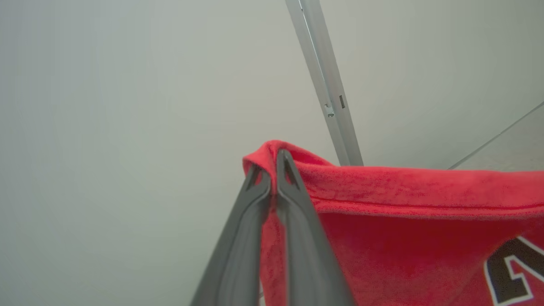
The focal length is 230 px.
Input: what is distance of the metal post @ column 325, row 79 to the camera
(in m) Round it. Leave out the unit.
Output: 0.54
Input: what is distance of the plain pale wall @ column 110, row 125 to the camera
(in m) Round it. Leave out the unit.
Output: 0.42
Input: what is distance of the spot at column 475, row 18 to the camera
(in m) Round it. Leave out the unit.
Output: 0.62
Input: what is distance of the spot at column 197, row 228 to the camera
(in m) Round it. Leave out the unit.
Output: 0.54
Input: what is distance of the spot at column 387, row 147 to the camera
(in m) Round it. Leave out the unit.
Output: 0.66
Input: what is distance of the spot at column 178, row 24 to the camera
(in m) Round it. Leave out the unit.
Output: 0.41
